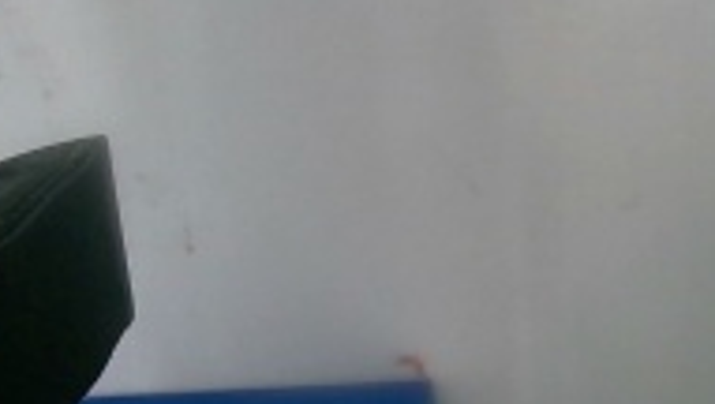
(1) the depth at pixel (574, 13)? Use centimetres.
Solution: 26cm
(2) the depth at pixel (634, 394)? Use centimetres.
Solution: 30cm
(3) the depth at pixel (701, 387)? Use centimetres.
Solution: 30cm
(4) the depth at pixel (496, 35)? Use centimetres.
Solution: 26cm
